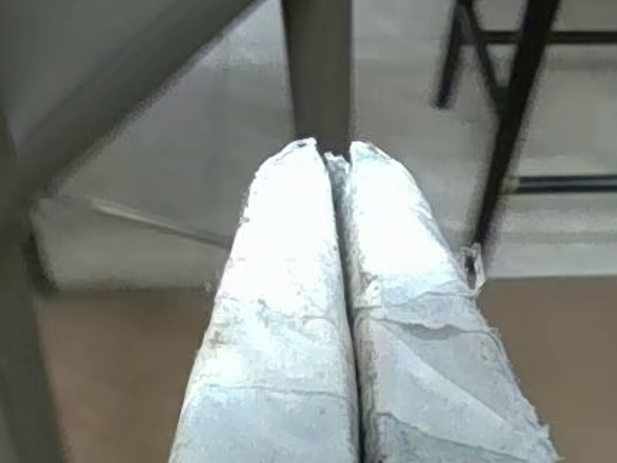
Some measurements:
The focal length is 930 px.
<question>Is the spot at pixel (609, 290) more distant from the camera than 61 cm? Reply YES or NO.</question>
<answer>YES</answer>
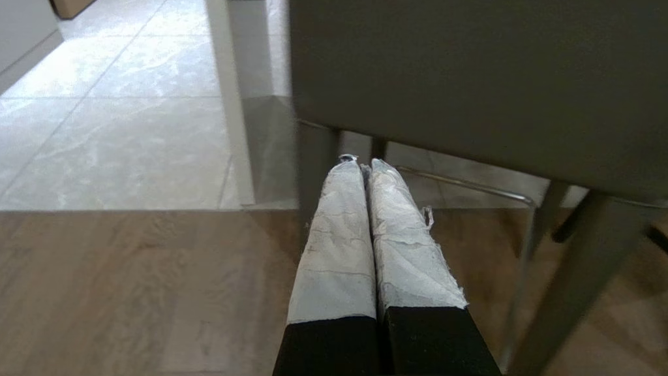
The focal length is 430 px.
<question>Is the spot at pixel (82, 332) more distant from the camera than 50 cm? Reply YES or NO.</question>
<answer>YES</answer>
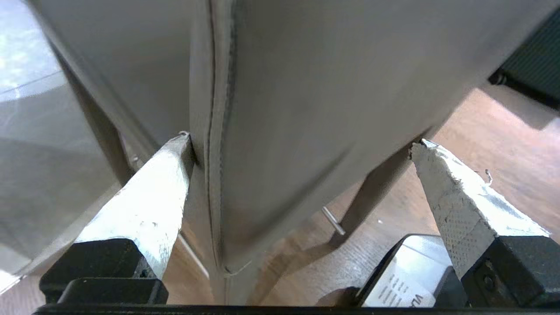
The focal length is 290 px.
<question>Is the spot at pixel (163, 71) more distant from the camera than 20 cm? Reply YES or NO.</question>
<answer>YES</answer>
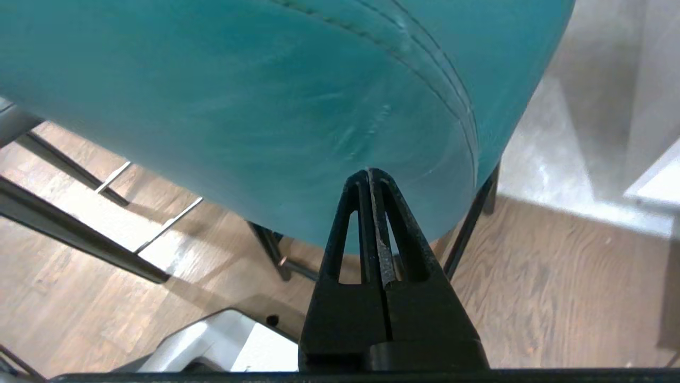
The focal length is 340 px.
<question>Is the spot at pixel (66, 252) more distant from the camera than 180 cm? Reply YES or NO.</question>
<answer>NO</answer>
